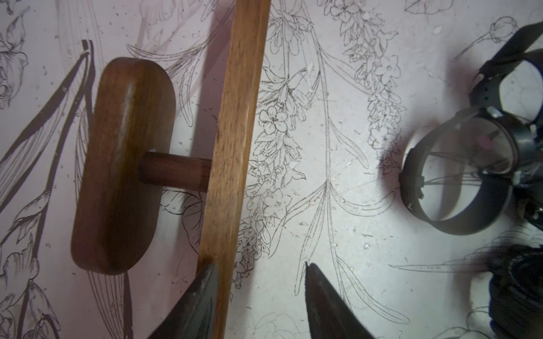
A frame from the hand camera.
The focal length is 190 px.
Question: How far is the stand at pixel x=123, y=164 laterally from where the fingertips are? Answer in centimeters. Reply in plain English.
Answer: The TCP must translate sideways to align with the stand at pixel x=123, y=164, by 7.7 centimeters to the left.

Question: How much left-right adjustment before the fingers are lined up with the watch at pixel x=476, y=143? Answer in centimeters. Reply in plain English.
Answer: Lining my fingers up with the watch at pixel x=476, y=143 takes a sideways move of 14.7 centimeters to the right.

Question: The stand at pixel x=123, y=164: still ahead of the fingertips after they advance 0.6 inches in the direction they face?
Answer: Yes

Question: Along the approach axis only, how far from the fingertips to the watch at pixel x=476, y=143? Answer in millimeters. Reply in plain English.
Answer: In the gripper's forward direction, the gap from the tips to the watch at pixel x=476, y=143 measures 60 millimeters.

